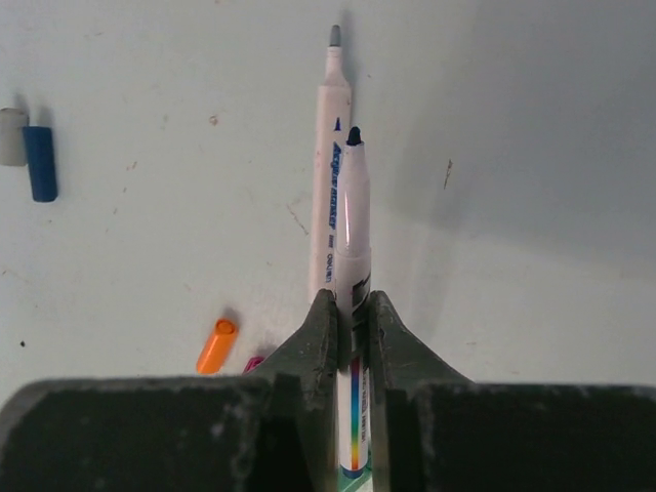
Camera-to-pixel x=592, y=435 range?
3.1 cm
Where along the depth axis is pixel x=650, y=272, counting from the camera?
13.4 cm
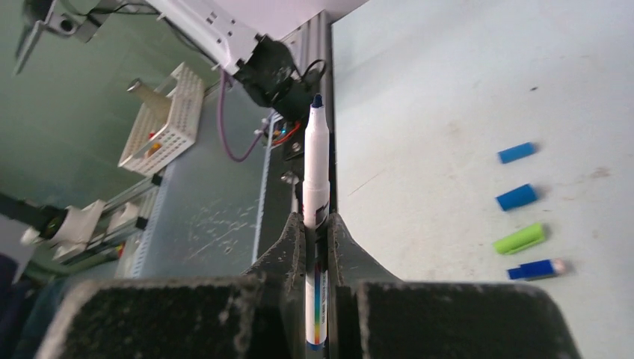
Camera-to-pixel x=143, y=273 range?
64.7 cm
Where along the depth axis is pixel x=25, y=154, counting from the camera?
144.3 cm
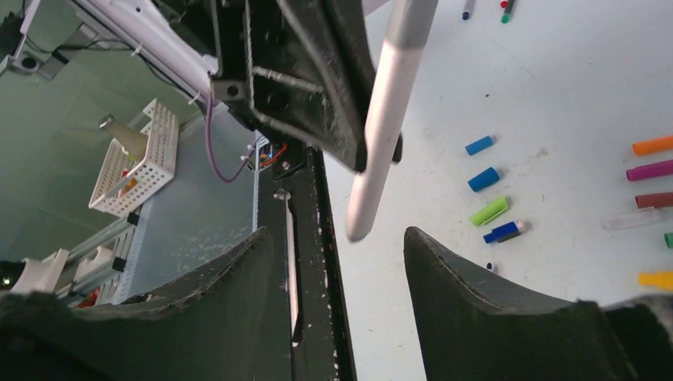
Camera-to-pixel x=197, y=248 range?
62.4 cm
Where along the depth axis is pixel x=617, y=35, counting from the camera?
38.8 cm
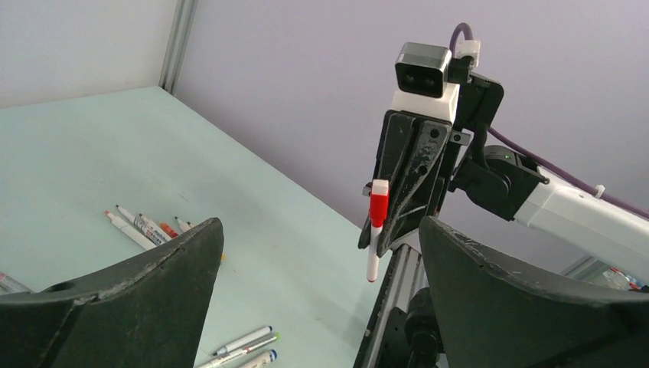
Camera-to-pixel x=458, y=288 range?
10.5 cm
Where along the depth axis is pixel x=582, y=242, counting from the camera?
33.6 cm
